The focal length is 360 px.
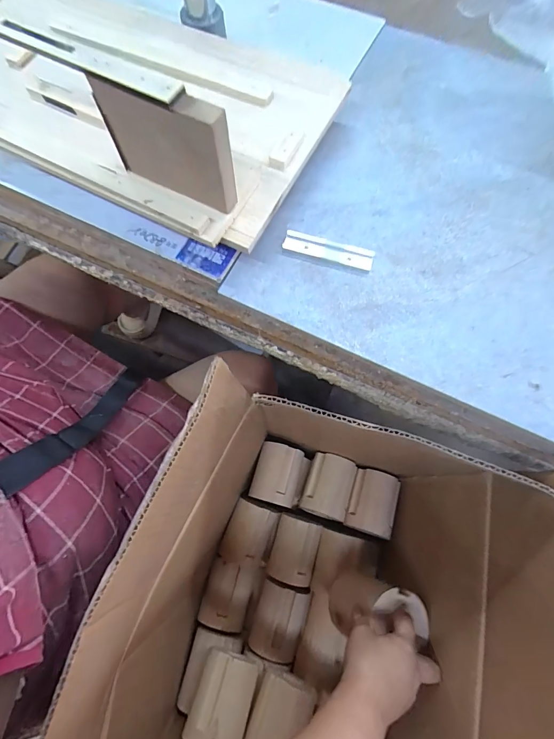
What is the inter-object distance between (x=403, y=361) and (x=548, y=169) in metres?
0.252

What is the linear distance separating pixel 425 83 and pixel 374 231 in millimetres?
199

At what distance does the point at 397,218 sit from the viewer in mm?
331

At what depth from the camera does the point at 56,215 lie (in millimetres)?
345

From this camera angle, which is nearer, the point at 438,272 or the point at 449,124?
the point at 438,272

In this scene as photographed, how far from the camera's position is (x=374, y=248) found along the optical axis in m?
0.319

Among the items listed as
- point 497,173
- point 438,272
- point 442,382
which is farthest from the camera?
point 497,173

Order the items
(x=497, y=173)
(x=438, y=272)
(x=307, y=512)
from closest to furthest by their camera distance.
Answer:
(x=438, y=272)
(x=497, y=173)
(x=307, y=512)

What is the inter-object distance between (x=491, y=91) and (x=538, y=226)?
174 millimetres

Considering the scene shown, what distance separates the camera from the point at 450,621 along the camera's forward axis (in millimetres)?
386

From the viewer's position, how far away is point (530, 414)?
0.894 ft

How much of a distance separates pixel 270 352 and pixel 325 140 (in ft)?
0.718

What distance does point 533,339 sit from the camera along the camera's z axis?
0.292 meters

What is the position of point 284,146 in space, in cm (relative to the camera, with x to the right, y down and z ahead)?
(0.7, -19.0, 30.5)

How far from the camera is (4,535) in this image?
0.618 feet

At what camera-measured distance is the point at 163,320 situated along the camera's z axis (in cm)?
92.0

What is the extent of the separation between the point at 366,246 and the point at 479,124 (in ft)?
0.641

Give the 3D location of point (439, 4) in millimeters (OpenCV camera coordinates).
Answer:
(207, -465, 457)

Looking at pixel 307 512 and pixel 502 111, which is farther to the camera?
pixel 307 512

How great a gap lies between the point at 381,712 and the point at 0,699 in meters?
0.292

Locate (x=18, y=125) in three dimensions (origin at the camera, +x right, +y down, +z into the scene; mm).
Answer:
(-230, -217, 318)

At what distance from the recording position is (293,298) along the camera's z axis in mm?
305

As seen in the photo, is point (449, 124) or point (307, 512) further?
point (307, 512)
